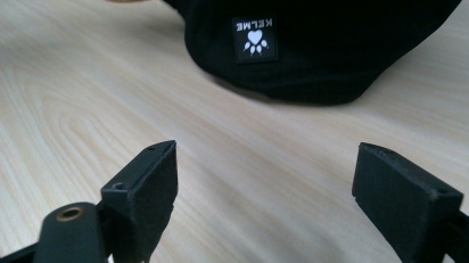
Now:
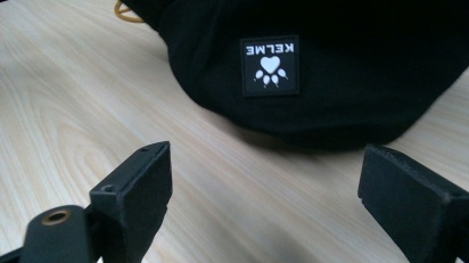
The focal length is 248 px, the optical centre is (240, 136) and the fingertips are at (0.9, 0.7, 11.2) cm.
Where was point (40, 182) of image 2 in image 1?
[26, 147]
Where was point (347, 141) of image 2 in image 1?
[319, 94]
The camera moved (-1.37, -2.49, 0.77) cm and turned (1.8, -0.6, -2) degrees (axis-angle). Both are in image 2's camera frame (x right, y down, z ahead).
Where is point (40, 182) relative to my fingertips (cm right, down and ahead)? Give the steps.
Match in image 1: (26, 147)
Lens distortion: small
Without the rotation = (26, 147) rotated by (-1.8, 0.6, 2) degrees = (30, 147)
Shift in y = 147 − 182 = -35 px
Pixels from centre = 147 − 136 = 11 px
Depth = (focal length × move down − pixels from centre × move ahead) ÷ shift = (248 × (-2.49) − 11 × 0.77) ÷ (-35) = (-617.52 − 8.47) ÷ (-35) = -625.99 ÷ (-35) = 17.9 cm
Right of the camera ≈ -14.6 cm
Down from the camera ≈ 3.4 cm
Offset = (right, down, depth) − fingertips = (-14.6, 3.4, 17.9) − (0.9, 0.7, 11.2) = (-15.5, 2.7, 6.7) cm
Between the fingers? no
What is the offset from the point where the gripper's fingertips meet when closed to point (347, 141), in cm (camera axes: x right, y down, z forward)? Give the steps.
Match in image 1: (319, 94)
Lens distortion: small
Without the rotation = (319, 94) rotated by (-1.8, 0.6, 2) degrees = (323, 105)
Shift in y = 105 − 141 = -36 px
Pixels from centre = 105 − 136 = -31 px
Depth = (focal length × move down − pixels from centre × move ahead) ÷ shift = (248 × (-2.49) − (-31) × 0.77) ÷ (-36) = (-617.52 − (-23.87)) ÷ (-36) = -593.65 ÷ (-36) = 16.5 cm
Right of the camera = (x − centre x) × depth ÷ focal length = (347 − 240) × 16.5 ÷ 248 = 7.1 cm
Down from the camera = (y − centre y) × depth ÷ focal length = (141 − 136) × 16.5 ÷ 248 = 0.3 cm
Offset = (right, down, depth) − fingertips = (7.1, 0.3, 16.5) − (0.9, 0.7, 11.2) = (6.2, -0.4, 5.3) cm
Between the fingers? no
